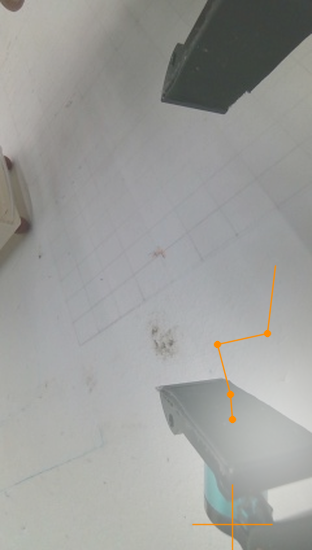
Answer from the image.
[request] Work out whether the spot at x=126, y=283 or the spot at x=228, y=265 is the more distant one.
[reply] The spot at x=126, y=283.
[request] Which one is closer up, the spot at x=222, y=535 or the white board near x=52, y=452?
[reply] The spot at x=222, y=535.
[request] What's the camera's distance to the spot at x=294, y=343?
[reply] 13.3 cm.
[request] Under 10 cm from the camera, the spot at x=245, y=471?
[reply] Yes.
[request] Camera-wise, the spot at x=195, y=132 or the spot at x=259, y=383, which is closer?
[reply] The spot at x=259, y=383.
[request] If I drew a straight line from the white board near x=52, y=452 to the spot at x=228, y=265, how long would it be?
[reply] 20.6 cm.
